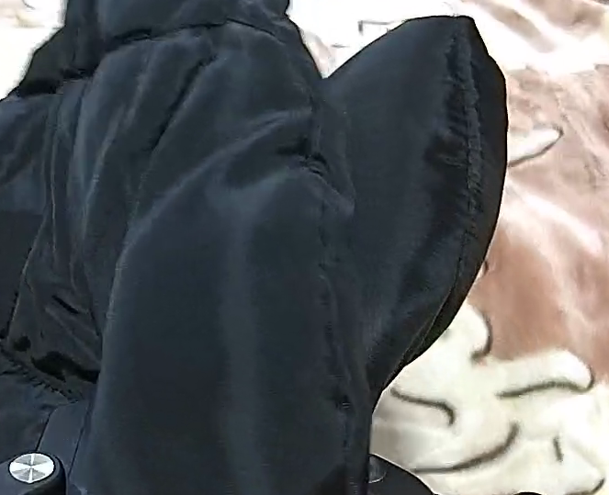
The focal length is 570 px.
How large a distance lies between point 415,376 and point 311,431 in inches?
11.67

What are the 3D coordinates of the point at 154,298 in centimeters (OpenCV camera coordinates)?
(-2.2, 0.8, 8.1)

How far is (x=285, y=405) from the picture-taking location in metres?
0.076

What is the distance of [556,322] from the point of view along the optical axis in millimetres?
373

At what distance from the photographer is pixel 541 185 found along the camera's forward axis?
49.0 centimetres

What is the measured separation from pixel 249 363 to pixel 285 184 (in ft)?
0.091

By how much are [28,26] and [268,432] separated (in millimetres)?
690

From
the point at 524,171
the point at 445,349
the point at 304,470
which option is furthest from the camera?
the point at 524,171

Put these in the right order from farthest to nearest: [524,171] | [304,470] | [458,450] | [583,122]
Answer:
1. [583,122]
2. [524,171]
3. [458,450]
4. [304,470]

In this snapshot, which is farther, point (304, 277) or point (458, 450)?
point (458, 450)

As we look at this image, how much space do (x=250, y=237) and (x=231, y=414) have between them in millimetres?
26

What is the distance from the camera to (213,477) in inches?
2.81

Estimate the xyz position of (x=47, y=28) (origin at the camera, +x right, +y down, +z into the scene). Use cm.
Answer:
(-30.4, -26.7, 59.7)

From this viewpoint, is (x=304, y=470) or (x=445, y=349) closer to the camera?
(x=304, y=470)

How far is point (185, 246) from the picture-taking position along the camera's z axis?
8.3cm

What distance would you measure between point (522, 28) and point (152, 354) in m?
0.793

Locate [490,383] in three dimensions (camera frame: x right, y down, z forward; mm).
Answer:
(124, 88, 350)

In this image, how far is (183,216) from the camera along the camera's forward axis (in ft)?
0.279

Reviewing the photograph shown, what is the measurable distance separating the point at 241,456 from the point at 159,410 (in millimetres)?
14

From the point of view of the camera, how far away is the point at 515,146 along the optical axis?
0.526m

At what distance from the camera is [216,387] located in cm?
7.6

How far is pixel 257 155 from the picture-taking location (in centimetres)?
8.8
